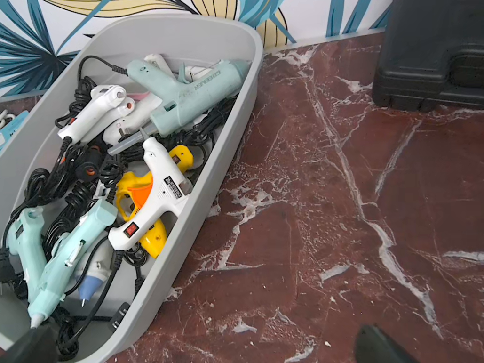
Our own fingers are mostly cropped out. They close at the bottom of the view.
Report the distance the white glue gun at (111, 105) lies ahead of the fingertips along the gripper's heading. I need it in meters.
0.382
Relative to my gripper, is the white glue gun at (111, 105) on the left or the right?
left
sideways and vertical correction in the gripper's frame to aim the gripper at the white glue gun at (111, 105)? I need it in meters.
left: 0.135, then down: 0.047
